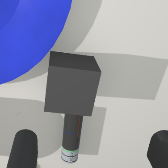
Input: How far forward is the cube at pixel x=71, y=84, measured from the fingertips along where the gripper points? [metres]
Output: 0.083 m
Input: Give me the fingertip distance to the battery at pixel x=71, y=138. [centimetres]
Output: 13.1 cm
